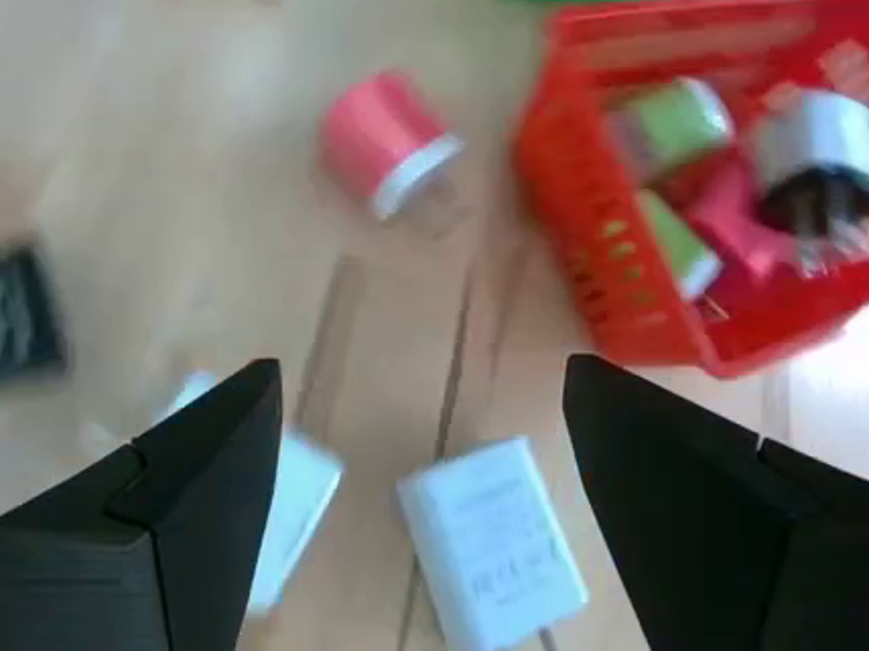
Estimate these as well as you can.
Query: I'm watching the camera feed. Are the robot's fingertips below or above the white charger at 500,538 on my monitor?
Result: The robot's fingertips appear above the white charger at 500,538 in the camera image.
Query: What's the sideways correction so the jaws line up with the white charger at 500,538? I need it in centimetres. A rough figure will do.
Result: 2 cm right to line up with the white charger at 500,538.
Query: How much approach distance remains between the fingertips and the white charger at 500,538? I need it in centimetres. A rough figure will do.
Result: The white charger at 500,538: 4 cm.
